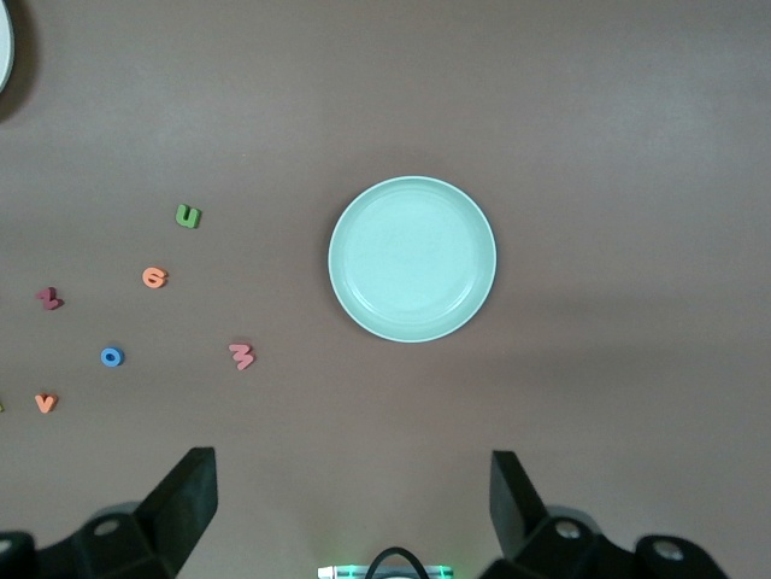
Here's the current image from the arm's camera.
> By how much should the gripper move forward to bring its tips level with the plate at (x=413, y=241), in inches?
16.3in ahead.
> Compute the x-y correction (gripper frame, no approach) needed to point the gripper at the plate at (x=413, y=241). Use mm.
Move 45mm right and 72mm up.
